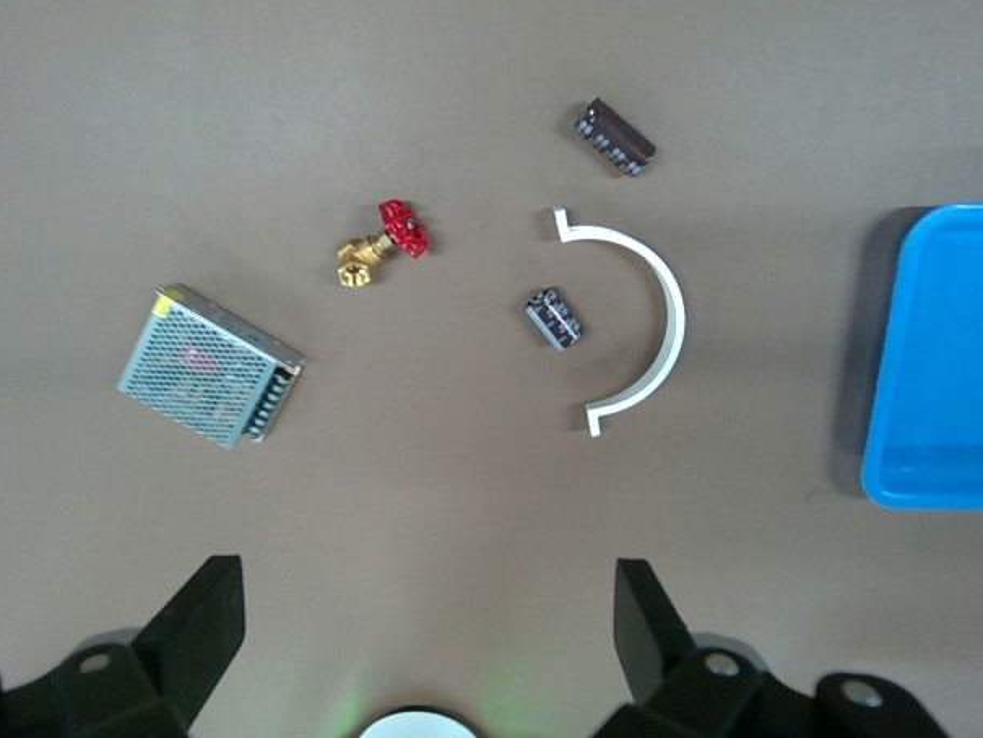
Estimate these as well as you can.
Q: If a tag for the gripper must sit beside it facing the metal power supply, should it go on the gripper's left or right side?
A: left
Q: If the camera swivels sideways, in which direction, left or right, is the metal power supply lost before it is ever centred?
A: right
